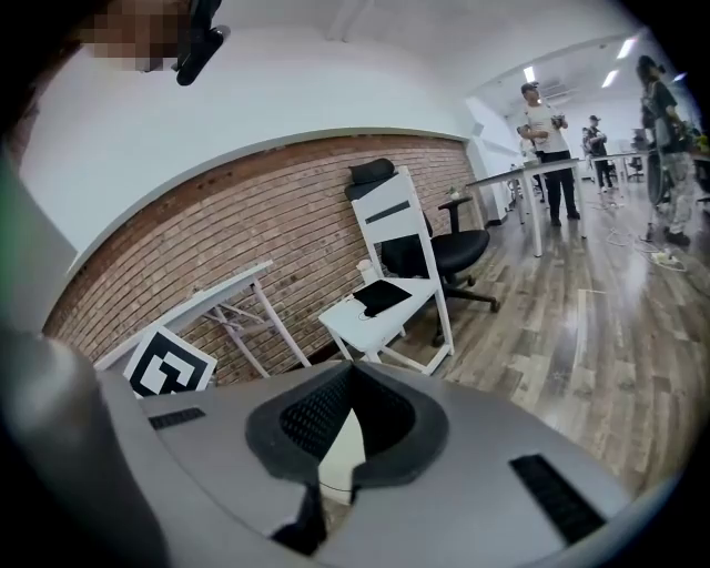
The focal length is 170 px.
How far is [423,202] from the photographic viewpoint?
1.46 metres

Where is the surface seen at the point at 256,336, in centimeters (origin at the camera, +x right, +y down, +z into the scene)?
(-60.3, 33.8, 90.1)

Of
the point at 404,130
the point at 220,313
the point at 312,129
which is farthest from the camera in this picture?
the point at 404,130

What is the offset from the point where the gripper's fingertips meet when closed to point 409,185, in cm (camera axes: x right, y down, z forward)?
(19.2, -38.2, 41.2)

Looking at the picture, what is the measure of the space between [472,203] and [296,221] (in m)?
2.27

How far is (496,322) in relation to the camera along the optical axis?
74.7 cm

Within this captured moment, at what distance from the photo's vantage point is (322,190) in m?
1.03

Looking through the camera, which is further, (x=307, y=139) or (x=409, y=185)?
(x=307, y=139)

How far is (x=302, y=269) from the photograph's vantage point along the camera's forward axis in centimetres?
101.2

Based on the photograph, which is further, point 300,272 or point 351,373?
point 300,272

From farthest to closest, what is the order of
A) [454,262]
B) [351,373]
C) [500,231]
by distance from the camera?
[500,231]
[454,262]
[351,373]

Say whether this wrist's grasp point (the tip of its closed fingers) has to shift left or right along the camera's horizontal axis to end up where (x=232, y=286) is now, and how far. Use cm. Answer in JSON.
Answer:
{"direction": "left", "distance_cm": 38.4}

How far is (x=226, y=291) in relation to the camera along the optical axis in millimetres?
440

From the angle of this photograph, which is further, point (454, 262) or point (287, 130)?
point (287, 130)

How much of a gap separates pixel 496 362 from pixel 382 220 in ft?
2.65

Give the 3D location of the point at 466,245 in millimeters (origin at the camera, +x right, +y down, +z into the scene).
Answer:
(555, -178, 747)

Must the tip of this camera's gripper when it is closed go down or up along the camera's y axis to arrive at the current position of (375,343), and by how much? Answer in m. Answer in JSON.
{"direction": "down", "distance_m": 0.120}

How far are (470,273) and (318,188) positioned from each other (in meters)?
1.39

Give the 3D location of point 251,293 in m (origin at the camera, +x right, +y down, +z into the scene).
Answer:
(-0.609, 0.072, 0.877)

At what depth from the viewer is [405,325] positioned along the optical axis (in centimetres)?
108.0

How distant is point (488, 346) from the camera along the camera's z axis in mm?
650

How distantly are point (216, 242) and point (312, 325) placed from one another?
0.77m

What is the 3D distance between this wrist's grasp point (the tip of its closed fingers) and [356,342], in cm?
37.1

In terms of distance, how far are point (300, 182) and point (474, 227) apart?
222.2cm

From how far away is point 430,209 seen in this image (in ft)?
4.98

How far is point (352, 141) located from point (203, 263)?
4.392 feet

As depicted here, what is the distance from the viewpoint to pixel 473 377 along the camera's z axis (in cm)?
56.4
